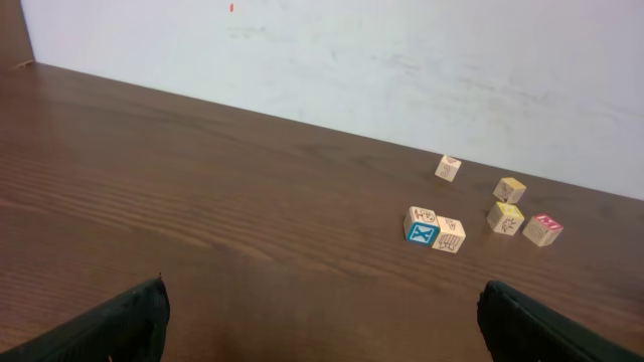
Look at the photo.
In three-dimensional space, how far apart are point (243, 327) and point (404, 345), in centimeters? 13.3 cm.
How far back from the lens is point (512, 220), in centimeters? 43.0 cm.
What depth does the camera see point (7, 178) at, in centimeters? 33.8 cm.
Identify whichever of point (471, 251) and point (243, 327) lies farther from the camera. Point (471, 251).
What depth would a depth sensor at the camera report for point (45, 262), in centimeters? 26.6 cm.
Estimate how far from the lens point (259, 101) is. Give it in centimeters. 59.5 cm.
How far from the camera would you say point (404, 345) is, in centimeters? 27.2 cm.
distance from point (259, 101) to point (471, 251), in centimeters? 42.7 cm.
